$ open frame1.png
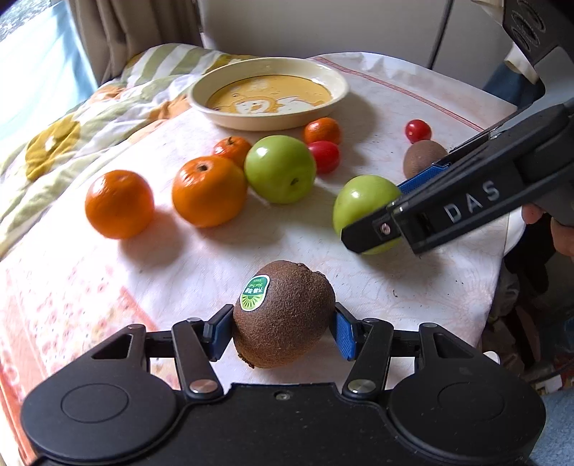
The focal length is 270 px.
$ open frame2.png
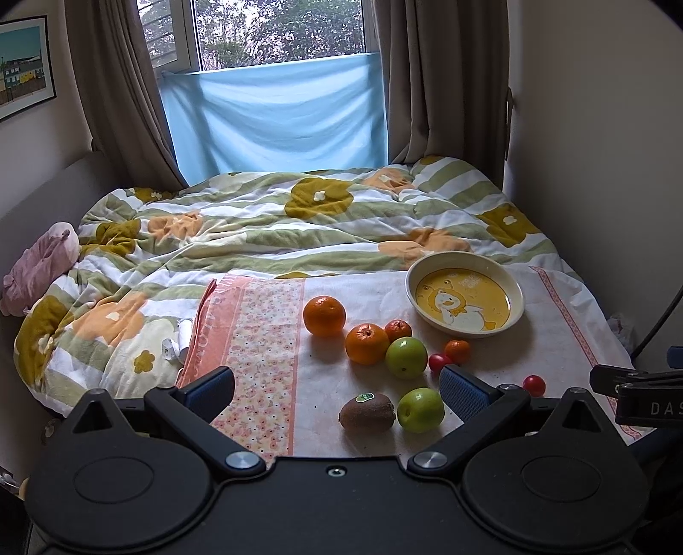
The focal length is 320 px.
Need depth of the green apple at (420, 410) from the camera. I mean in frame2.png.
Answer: 0.320 meters
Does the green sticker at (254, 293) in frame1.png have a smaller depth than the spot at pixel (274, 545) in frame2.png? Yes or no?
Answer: no
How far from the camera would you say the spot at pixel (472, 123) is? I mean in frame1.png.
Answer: 0.307 meters
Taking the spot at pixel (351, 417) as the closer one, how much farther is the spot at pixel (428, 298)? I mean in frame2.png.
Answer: 0.168 meters
